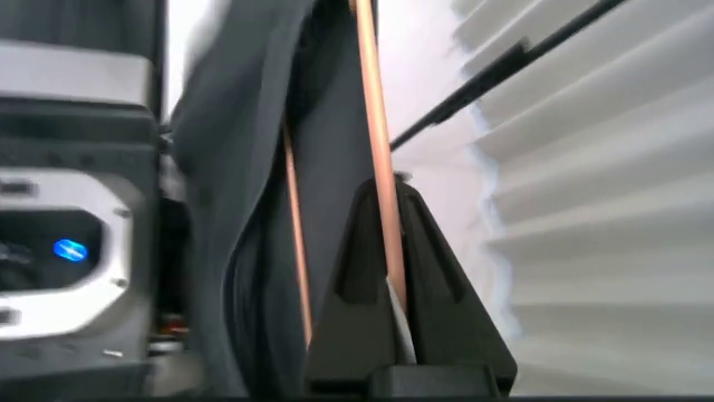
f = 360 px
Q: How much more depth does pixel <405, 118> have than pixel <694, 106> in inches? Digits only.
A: 21.5
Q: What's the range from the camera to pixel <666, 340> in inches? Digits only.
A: 35.0
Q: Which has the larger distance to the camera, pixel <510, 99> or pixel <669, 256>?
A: pixel <510, 99>
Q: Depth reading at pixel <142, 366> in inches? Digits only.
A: 12.2
